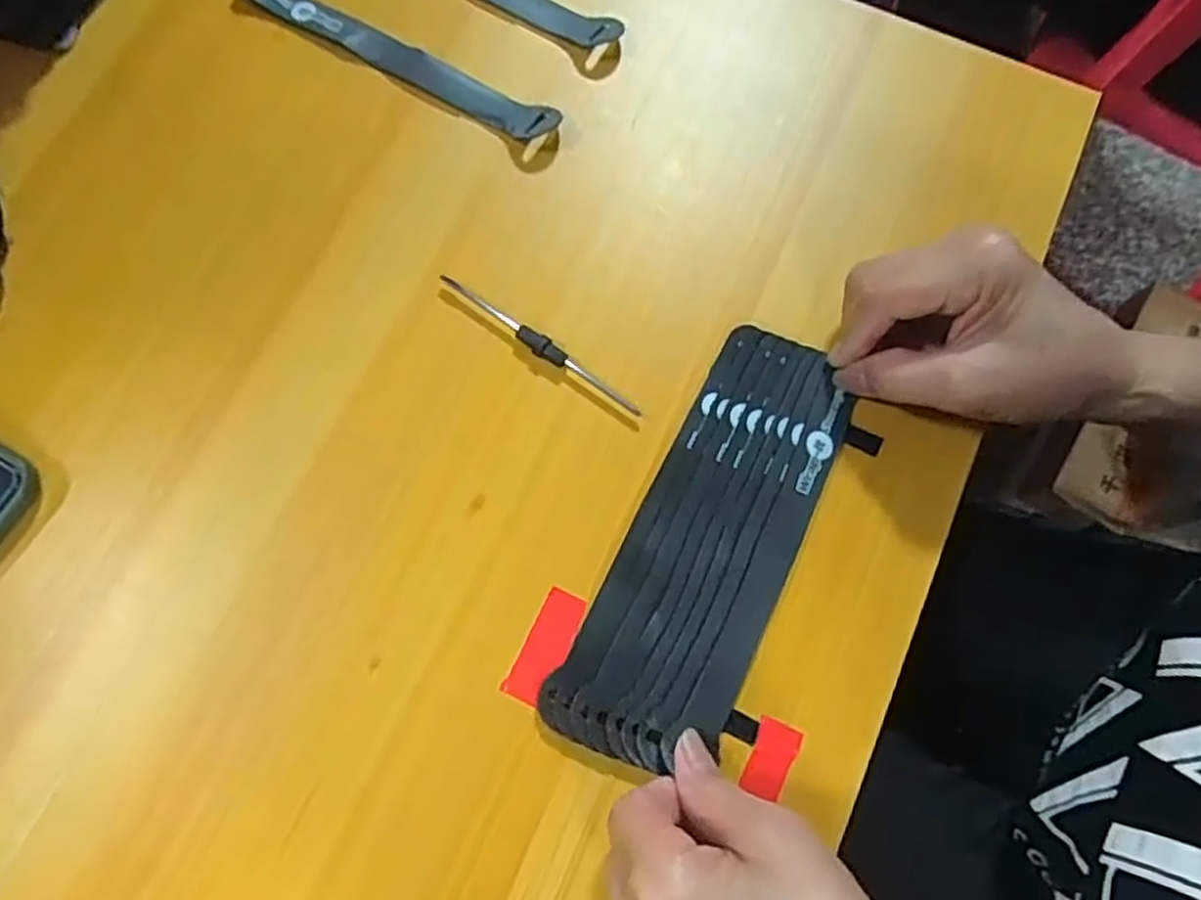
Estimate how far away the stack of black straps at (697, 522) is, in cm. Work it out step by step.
Edge pixels: (822, 351), (607, 757)
Physical size parallel to the image plane ≈ 20.1 cm
Size in pixels = √((822 − 607)² + (757 − 351)²) = 459 px
Focal length ≈ 760 px
Distance from the camera = focal length × physical size / size in pixels = 760 × 20.1 / 459 = 33.3 cm
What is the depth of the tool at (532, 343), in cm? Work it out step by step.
Edge pixels: (441, 276), (641, 416)
Physical size parallel to the image plane ≈ 11.3 cm
Size in pixels = √((641 − 441)² + (416 − 276)²) = 244 px
Distance from the camera = focal length × physical size / size in pixels = 760 × 11.3 / 244 = 35.2 cm
